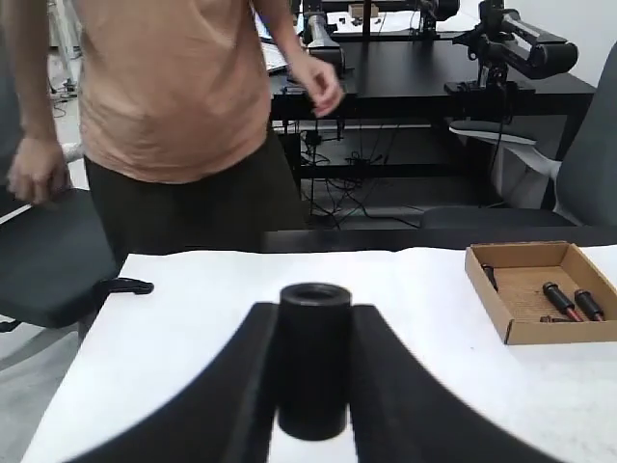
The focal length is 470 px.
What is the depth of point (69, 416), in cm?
49.8
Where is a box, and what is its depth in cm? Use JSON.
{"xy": [554, 331], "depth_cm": 56.9}
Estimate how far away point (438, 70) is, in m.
1.677
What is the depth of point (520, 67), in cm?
126.9
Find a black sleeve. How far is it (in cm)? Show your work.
Location: (313, 358)
Endpoints: (314, 283), (314, 440)
Apparent size = 440 - 283 = 157 px
Actual size ≈ 3.6 cm
Distance from the camera = focal length * actual size / apparent size = 470 * 3.6 / 157 = 10.8 cm
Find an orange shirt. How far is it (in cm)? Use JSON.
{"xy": [174, 87], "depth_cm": 72.4}
